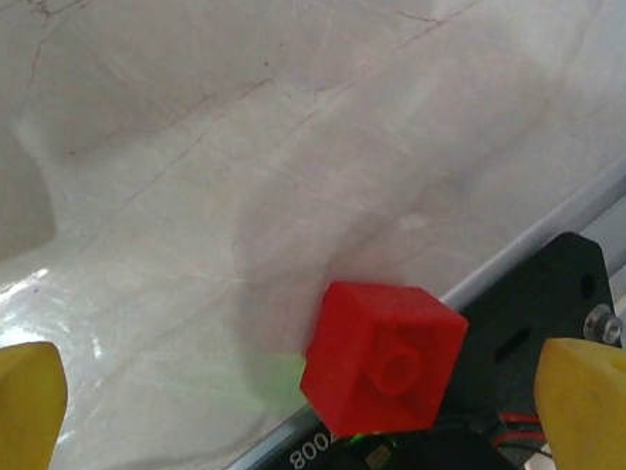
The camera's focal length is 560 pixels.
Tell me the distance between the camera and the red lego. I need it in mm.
130 mm
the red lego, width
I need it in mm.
36 mm
